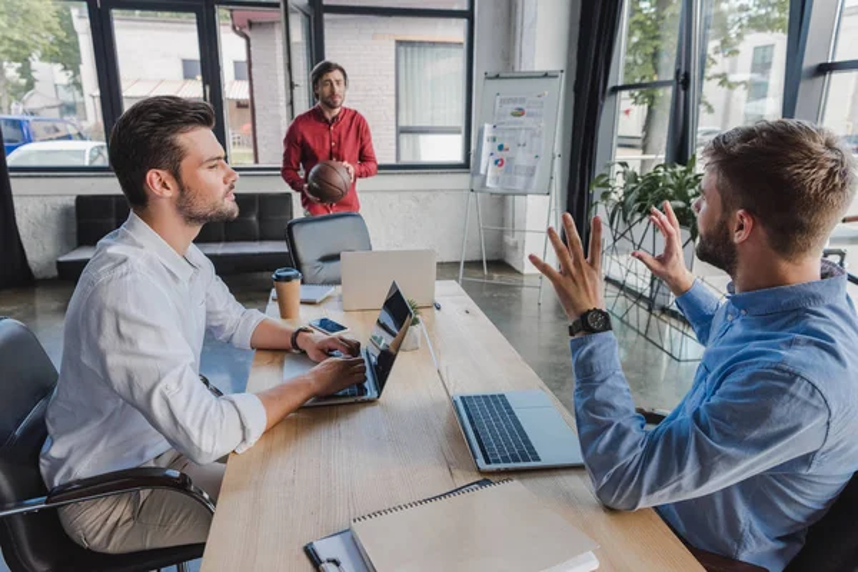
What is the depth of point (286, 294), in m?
1.84
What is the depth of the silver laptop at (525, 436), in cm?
116.7
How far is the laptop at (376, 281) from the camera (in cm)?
191.0
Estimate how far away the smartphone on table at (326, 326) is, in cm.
174.1
